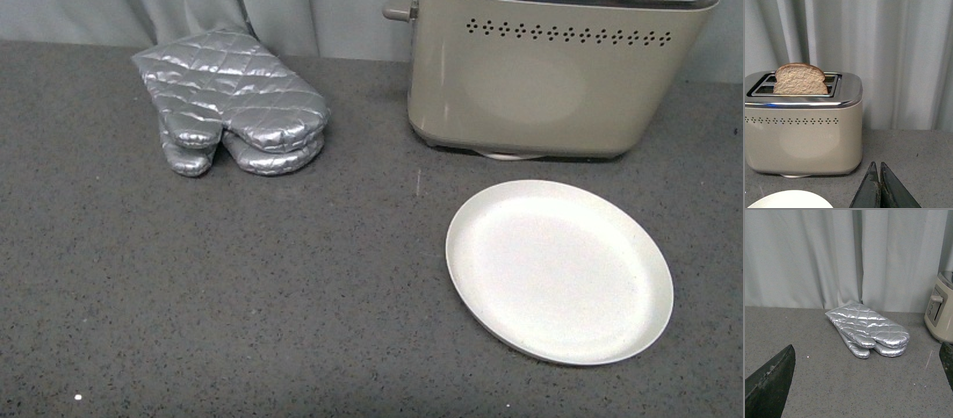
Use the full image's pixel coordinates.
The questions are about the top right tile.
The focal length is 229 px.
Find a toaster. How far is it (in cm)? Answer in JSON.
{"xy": [796, 126], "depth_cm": 40.9}
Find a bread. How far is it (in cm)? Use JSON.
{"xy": [800, 79], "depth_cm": 42.4}
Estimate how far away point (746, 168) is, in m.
0.510
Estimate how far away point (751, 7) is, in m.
0.493
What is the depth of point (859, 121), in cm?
43.7
